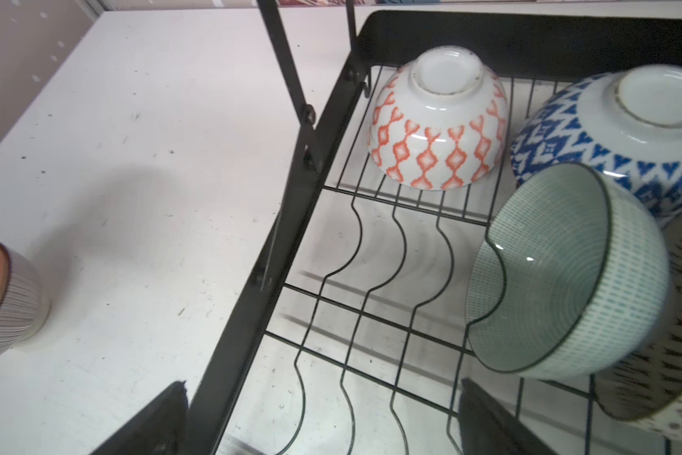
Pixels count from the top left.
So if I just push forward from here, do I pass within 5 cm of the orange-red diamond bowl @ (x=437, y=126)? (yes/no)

no

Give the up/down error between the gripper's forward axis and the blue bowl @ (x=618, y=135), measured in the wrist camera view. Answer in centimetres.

up: 6.7

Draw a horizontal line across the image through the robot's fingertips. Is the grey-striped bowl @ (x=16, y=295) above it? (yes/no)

yes

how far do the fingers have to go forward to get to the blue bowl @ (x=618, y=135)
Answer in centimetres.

11.1

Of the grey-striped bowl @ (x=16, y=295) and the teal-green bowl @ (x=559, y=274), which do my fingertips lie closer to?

teal-green bowl

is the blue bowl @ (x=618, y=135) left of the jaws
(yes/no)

no

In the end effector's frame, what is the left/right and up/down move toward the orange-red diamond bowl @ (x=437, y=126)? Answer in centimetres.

right: 8.0, up: 6.9

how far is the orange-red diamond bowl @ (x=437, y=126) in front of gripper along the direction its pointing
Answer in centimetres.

14.6

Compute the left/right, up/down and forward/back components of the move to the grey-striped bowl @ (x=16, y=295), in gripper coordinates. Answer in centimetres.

left: 27.2, down: 6.0, forward: 13.0

